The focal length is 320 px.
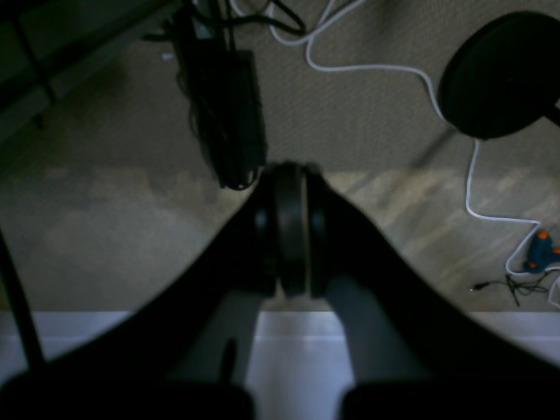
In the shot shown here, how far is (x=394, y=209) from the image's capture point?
2.397 ft

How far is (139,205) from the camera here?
0.737 meters

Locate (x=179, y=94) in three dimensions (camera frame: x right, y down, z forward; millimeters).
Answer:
(-171, -198, 563)

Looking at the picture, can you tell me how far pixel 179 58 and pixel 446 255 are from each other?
0.777 metres

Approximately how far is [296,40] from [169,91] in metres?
0.231

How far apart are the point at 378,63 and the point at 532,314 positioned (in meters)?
1.032

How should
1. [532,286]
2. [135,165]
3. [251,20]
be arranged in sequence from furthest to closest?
[532,286], [135,165], [251,20]

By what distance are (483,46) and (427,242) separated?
0.476 metres

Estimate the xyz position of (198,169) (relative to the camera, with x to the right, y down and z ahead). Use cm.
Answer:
(-16.6, -8.3, 66.9)

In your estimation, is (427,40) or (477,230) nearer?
(427,40)

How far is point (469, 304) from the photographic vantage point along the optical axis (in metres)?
1.000

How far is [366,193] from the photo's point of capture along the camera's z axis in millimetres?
699

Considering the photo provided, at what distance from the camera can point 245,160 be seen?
1.910 feet

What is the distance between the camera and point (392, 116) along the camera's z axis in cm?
58.0

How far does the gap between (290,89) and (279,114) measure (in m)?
0.049

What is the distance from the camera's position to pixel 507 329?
0.974m

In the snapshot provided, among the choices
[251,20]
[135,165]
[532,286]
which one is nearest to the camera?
[251,20]

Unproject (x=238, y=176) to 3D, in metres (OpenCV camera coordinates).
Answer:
(-0.075, -0.062, 0.605)

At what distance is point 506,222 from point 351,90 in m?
0.542

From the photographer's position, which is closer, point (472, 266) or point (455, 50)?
point (455, 50)

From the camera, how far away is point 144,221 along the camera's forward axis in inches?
30.35

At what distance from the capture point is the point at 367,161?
643 millimetres
